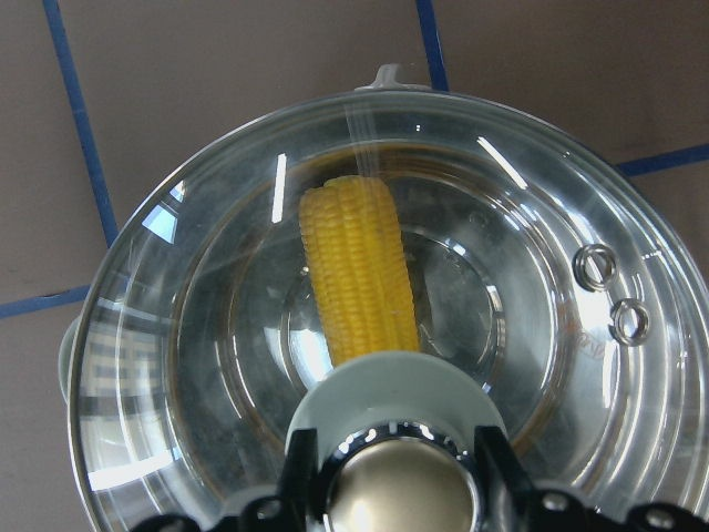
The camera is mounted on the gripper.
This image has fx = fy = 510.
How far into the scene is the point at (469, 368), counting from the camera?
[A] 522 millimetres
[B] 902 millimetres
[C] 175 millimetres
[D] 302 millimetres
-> [D]
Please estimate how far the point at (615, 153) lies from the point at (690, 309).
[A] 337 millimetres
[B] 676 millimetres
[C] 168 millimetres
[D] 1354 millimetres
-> [C]
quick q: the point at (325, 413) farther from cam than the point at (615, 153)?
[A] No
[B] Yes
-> [A]
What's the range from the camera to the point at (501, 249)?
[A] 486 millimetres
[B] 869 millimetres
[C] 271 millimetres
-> [C]
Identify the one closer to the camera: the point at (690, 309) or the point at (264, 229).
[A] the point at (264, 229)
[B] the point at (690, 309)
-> [B]
